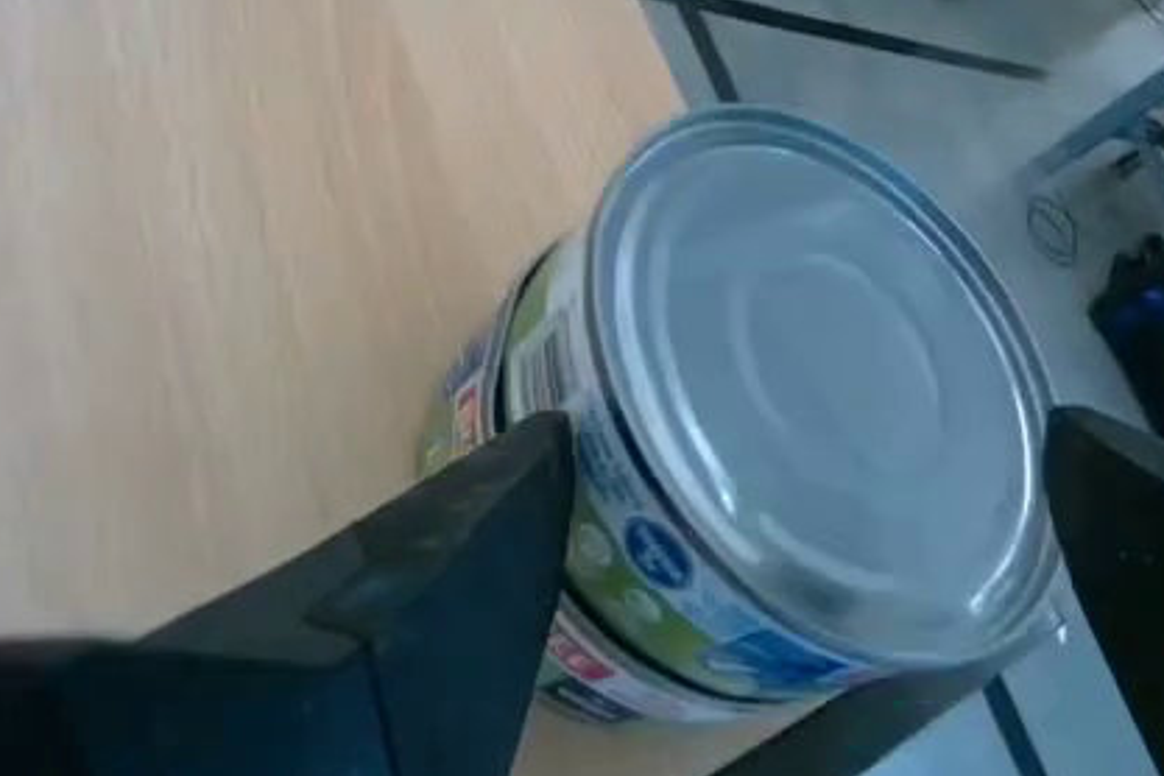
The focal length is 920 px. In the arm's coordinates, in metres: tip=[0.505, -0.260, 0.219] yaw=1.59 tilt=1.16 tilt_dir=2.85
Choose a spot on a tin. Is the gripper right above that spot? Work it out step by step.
Tin: pixel (771, 478)
Spot straight below the gripper: (809, 467)
Offset right in the image ~ -0.006 m
Offset up in the image ~ -0.003 m
Image right, in the arm's axes = (cos(yaw), sin(yaw)) = (cos(1.59), sin(1.59)) = (-0.019, 1.000)
Image up, in the arm's axes = (-sin(yaw), cos(yaw)) = (-1.000, -0.019)
Move = offset right * image right + offset up * image up = -0.006 * (-0.019, 1.000) + (-0.003) * (-1.000, -0.019) = (0.003, -0.006) m
Target = tip + move = (0.505, -0.260) + (0.003, -0.006) = (0.508, -0.266) m
Distance to move = sqrt(0.003**2 + (-0.006)**2) = 0.007 m
Lined up (within 0.02 m)? 0.007 < 0.02, so yes
